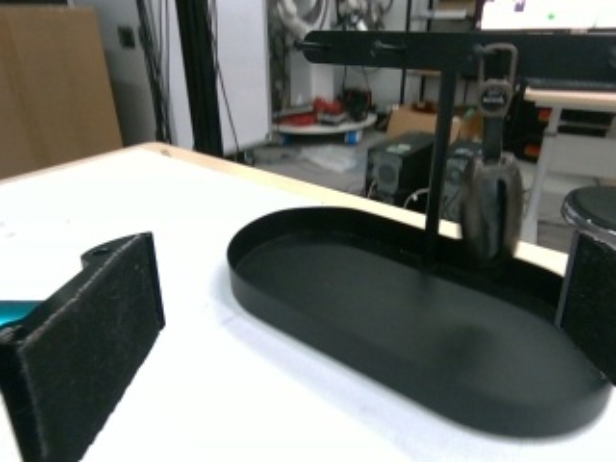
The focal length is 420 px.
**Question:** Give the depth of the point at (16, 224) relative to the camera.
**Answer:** Approximately 473 millimeters.

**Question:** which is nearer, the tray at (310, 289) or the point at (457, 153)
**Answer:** The tray at (310, 289).

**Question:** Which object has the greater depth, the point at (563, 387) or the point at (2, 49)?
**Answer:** The point at (2, 49).

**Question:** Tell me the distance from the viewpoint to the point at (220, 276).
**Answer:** Approximately 371 millimeters.

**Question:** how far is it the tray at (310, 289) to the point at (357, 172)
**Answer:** Approximately 2188 millimeters.

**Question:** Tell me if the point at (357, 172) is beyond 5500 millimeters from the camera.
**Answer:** No.

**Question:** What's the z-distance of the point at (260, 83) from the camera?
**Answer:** Approximately 2642 millimeters.

